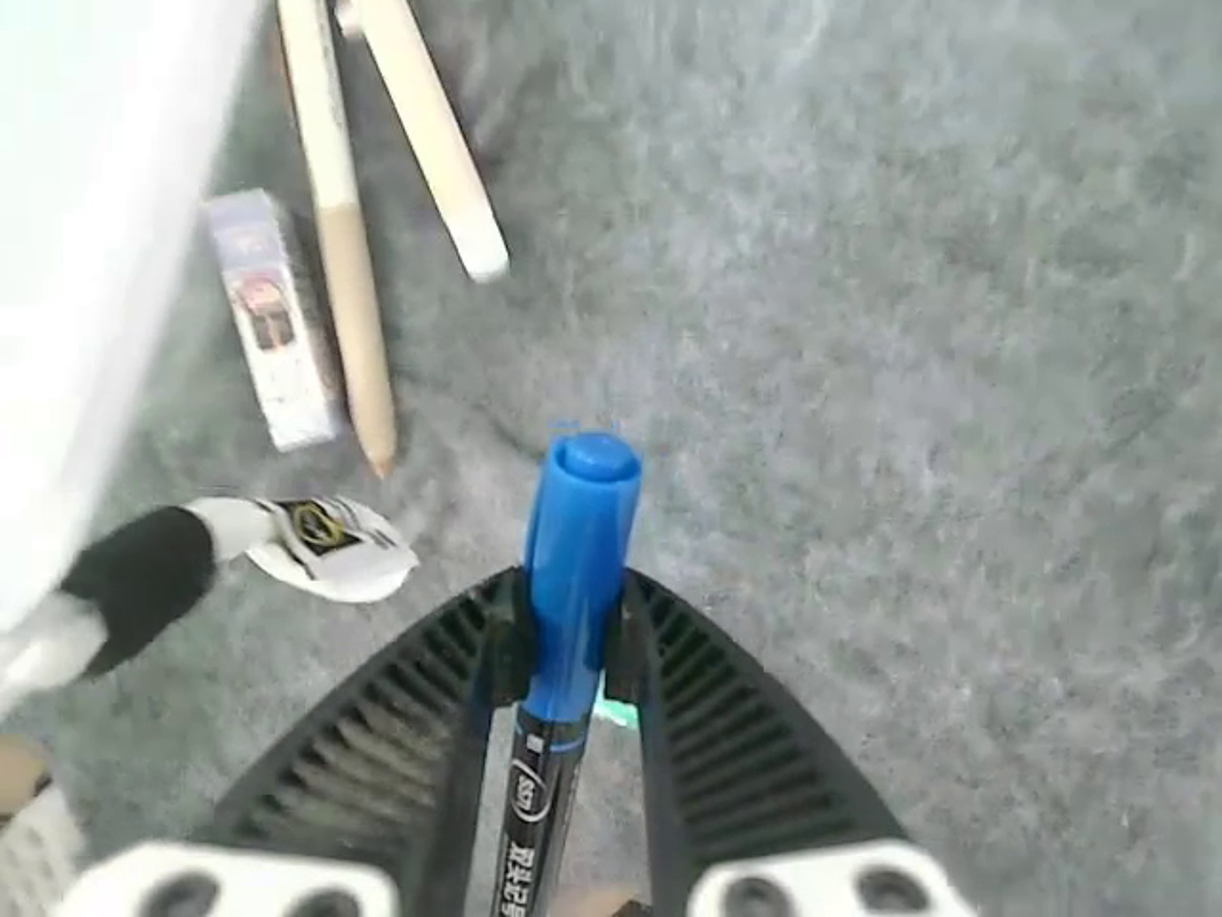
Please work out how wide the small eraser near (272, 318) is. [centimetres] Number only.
2.0
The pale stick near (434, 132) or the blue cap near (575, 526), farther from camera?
pale stick
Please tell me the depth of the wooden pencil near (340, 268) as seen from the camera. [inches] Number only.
8.5
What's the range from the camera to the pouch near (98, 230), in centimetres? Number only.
22.4
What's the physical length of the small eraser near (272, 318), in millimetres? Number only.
64
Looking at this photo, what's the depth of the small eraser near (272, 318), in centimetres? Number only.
21.4
